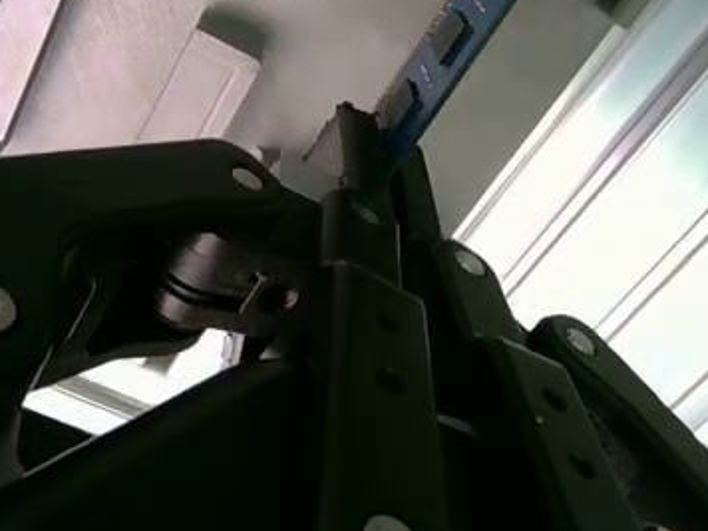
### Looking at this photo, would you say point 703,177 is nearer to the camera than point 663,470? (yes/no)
no

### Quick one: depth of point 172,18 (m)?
0.186 meters

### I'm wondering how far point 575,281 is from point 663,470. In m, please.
0.141 meters

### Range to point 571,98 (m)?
0.211 meters

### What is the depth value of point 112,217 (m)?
0.094 meters

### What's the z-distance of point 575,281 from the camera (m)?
0.246 meters

